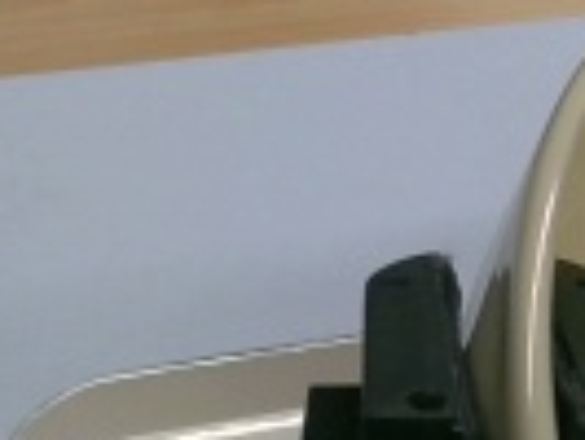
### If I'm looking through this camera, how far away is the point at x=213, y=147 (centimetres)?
About 32.8 centimetres

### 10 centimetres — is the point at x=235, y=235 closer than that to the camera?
Nope

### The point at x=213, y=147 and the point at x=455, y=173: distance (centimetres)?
About 8.2 centimetres

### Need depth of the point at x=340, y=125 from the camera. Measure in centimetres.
About 33.4 centimetres

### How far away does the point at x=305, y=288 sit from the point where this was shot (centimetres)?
About 28.0 centimetres

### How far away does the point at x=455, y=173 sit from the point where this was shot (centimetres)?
About 31.5 centimetres

